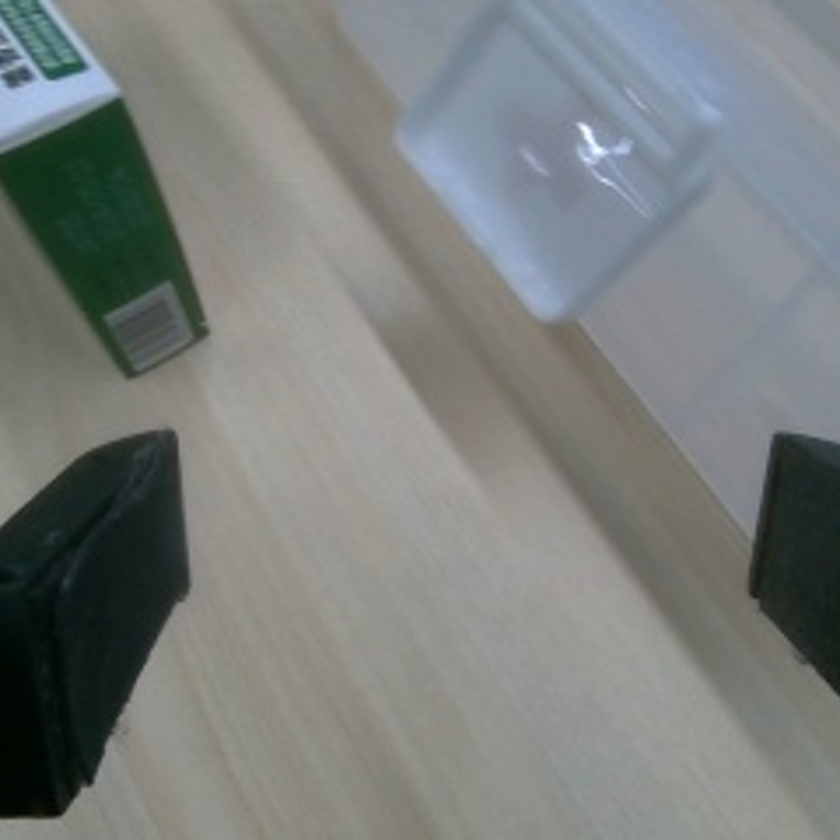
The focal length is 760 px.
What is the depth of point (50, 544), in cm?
7.1
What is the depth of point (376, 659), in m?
0.196
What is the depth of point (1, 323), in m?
0.222
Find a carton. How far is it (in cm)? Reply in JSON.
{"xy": [68, 194], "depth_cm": 14.6}
